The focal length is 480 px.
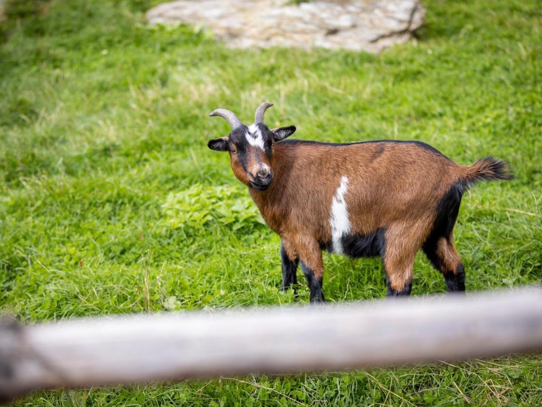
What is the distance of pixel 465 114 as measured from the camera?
6.00m

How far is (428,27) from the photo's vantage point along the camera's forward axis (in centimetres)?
836

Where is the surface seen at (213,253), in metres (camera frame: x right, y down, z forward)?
(-0.52, 0.45, 4.39)

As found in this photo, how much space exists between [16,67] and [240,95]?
165 inches

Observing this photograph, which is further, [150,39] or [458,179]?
[150,39]

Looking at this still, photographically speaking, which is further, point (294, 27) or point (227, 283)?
point (294, 27)

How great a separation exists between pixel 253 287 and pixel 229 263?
0.39m

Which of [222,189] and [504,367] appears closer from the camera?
[504,367]

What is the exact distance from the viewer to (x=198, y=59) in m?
7.92

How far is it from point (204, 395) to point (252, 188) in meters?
1.50

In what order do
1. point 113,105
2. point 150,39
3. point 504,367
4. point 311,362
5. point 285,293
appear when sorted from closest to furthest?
point 311,362 → point 504,367 → point 285,293 → point 113,105 → point 150,39

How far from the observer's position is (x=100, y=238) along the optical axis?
4.59 metres

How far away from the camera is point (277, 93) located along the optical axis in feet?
22.0

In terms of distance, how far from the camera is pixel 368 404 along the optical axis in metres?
2.91

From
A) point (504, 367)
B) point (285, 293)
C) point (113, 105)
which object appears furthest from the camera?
point (113, 105)

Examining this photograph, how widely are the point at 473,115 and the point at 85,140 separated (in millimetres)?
4908

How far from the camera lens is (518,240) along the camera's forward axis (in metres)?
4.13

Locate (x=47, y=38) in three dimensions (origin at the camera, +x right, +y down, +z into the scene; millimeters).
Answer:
(-4020, -2963, 8576)

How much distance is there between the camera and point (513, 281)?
375 cm

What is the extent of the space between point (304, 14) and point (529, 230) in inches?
224

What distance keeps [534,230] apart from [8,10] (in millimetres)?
9810

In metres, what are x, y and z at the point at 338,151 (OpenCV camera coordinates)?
(0.50, -0.38, 3.57)

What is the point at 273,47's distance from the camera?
802 centimetres
